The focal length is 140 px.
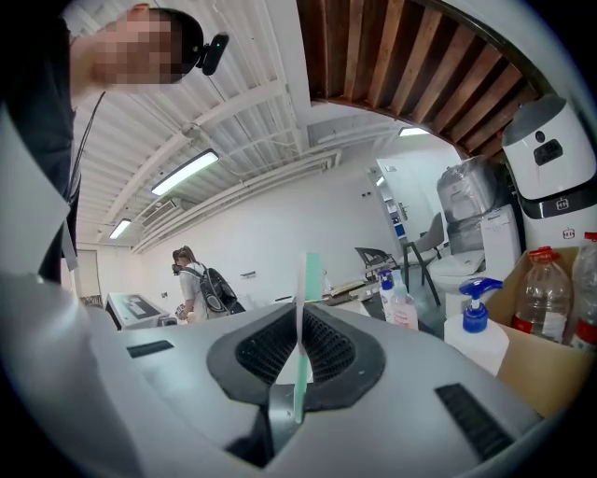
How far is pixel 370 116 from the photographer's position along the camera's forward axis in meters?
1.757

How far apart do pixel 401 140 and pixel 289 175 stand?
2.678 m

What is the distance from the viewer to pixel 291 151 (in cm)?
228.9

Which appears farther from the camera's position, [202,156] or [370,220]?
[370,220]

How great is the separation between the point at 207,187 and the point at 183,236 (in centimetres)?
154.4

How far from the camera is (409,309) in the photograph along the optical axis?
0.713ft

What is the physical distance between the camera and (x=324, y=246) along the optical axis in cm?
245.2

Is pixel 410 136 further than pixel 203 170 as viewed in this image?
Yes

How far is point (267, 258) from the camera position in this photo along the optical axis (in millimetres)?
2562

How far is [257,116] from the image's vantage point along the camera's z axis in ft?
4.720

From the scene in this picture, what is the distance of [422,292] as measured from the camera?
1.238 meters

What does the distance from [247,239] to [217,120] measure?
6.588 ft

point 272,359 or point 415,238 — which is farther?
point 415,238

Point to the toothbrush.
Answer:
(306, 280)

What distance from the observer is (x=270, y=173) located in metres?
2.281

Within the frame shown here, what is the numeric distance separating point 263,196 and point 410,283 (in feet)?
9.422

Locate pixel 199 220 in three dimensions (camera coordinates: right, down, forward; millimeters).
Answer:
(-2320, -332, 2800)

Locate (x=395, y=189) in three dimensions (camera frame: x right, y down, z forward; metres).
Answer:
(1.664, -0.801, 2.155)
